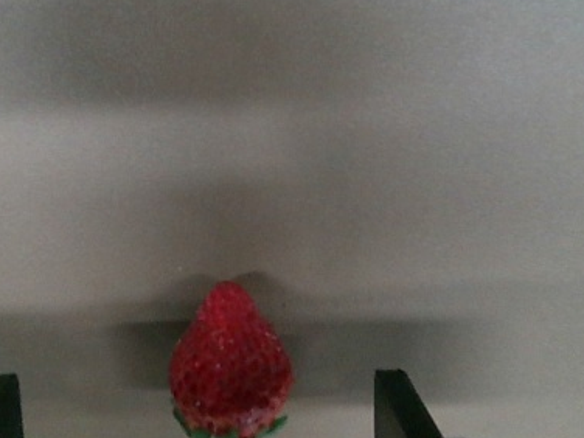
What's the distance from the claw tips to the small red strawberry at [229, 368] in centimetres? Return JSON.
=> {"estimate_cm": 2.4}
